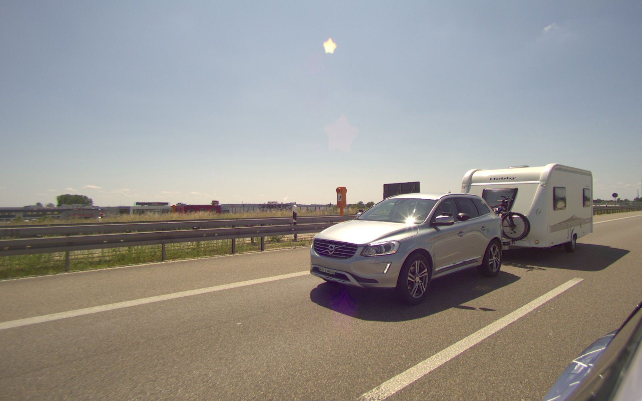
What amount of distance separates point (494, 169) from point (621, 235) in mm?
8868

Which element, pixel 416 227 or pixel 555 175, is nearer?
pixel 416 227

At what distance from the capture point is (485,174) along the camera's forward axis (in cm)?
994

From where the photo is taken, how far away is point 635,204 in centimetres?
5827

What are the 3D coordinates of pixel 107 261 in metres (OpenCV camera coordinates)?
(-5.39, 1.61, 8.56)

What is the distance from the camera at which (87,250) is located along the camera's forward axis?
319 inches

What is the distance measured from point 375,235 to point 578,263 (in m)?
5.99

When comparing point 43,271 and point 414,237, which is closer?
point 414,237

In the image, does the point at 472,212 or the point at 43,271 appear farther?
the point at 43,271

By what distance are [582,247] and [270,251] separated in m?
9.80

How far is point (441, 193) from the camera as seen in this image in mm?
6338

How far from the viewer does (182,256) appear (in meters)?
9.28

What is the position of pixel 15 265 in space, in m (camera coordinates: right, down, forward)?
(-6.76, 1.48, 7.45)

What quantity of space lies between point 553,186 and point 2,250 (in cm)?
1230

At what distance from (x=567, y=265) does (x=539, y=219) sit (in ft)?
3.83

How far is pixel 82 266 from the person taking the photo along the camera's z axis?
793 centimetres

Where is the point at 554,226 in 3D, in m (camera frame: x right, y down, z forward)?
(6.07, 0.73, 8.46)

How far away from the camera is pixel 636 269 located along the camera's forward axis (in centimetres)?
708

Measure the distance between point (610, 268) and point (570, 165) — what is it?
3.37m

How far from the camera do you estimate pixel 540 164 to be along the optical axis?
9.13 metres

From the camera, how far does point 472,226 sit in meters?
5.92

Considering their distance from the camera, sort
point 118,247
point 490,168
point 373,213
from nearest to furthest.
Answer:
point 373,213 < point 118,247 < point 490,168

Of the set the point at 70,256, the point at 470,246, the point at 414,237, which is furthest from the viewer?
the point at 70,256
